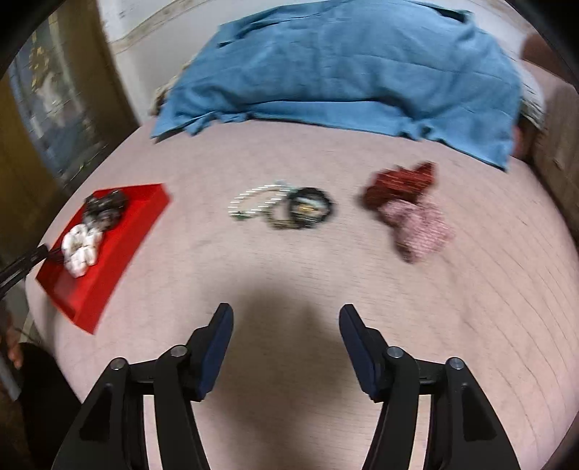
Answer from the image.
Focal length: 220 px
In the actual world, pixel [265, 320] is how far from pixel [253, 156] in millimetres?
283

What's the camera depth reading for pixel [372, 261] in millimetres?
210

Which is closer to the camera if you compare pixel [265, 320] and pixel [242, 199]?
pixel [265, 320]

Which one is more in the foreground, pixel [296, 248] or pixel [235, 417]?
pixel [235, 417]

Under 230 millimeters from the camera, pixel [253, 156]?
no

camera to pixel [438, 140] distance pls
[millimetres]
346

Estimate the true distance between pixel [296, 248] and pixel [235, 417]. [millimetres]
171

